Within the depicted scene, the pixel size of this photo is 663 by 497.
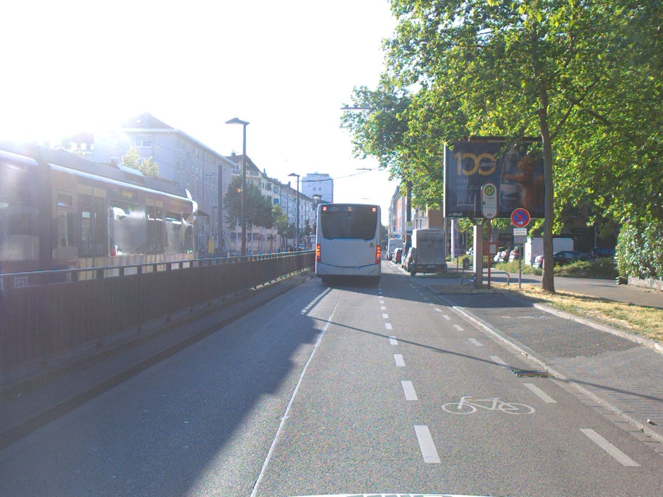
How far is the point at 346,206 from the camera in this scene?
83.6 ft

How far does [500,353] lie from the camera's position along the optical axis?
32.5 feet

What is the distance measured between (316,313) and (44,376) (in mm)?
9147

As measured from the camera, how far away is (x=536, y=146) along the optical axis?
79.9 feet

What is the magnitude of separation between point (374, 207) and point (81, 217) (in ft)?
44.7

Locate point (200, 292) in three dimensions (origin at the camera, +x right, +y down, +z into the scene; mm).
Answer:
(-2515, 814, 13214)

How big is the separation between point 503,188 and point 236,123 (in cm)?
1075

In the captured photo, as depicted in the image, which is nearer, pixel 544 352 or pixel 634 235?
pixel 544 352

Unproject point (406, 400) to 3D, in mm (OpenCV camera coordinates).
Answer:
(769, 1487, 6917)

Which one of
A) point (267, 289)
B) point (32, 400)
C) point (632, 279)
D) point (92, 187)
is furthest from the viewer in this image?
point (632, 279)

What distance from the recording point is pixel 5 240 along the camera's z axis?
11168 mm

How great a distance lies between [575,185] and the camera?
24.3 meters

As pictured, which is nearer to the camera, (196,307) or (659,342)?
(659,342)

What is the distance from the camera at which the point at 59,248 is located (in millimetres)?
13099

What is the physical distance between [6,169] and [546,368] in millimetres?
8917

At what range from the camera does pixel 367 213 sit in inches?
1002

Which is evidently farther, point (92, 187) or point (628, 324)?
point (92, 187)

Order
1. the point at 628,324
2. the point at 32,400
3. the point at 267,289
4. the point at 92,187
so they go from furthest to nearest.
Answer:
1. the point at 267,289
2. the point at 92,187
3. the point at 628,324
4. the point at 32,400

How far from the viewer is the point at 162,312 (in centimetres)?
1084

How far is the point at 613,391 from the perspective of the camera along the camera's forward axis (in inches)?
282

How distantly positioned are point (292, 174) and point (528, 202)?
12.5 metres

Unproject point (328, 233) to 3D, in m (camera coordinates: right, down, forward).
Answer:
(-0.11, -0.54, 25.55)

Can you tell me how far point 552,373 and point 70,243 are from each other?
9.59 m
